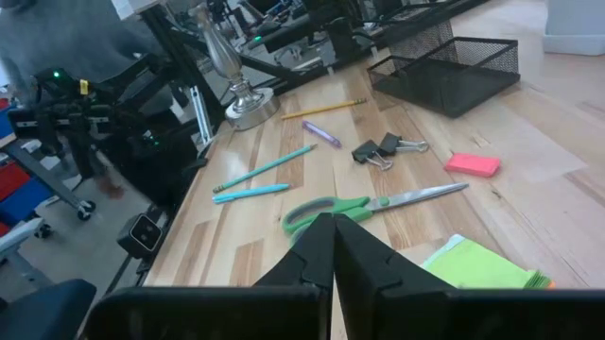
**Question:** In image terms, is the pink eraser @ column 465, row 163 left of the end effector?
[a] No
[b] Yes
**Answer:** [a] No

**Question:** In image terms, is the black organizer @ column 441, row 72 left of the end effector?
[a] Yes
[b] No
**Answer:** [b] No

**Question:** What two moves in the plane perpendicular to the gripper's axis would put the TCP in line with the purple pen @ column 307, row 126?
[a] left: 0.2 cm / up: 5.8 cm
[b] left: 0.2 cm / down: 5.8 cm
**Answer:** [b] left: 0.2 cm / down: 5.8 cm

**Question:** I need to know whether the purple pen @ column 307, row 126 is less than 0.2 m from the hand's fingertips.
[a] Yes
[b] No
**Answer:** [b] No

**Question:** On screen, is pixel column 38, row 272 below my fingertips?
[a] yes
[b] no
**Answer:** [a] yes

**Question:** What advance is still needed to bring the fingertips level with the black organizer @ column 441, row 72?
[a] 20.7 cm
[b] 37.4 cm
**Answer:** [b] 37.4 cm

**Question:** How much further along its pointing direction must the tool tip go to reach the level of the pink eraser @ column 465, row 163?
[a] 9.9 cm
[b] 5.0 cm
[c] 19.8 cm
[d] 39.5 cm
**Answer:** [c] 19.8 cm

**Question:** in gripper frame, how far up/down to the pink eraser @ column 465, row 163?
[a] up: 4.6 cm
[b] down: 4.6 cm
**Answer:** [b] down: 4.6 cm

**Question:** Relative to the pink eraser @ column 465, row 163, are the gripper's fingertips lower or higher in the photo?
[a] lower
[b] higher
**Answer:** [a] lower

